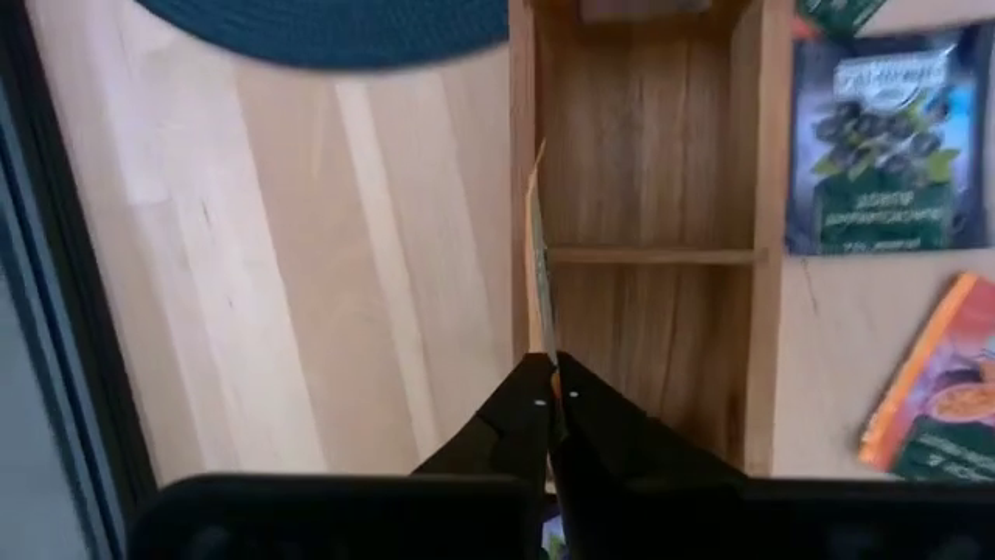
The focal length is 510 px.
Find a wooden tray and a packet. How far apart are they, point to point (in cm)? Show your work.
Wooden tray: at (650, 98), depth: about 18.3 cm
Packet: at (890, 91), depth: about 17.0 cm
Difference in the image plane: about 7.8 cm
Depth difference = 18.3 - 17.0 = 1.3 cm
Total distance = sqrt(difference in the image plane^2 + depth difference^2) = sqrt(7.8^2 + 1.3^2) = 7.9 cm
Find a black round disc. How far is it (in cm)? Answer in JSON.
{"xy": [313, 33], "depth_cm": 21.2}
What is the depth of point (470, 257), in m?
0.212
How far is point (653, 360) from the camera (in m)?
0.195
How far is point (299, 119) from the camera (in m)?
0.219
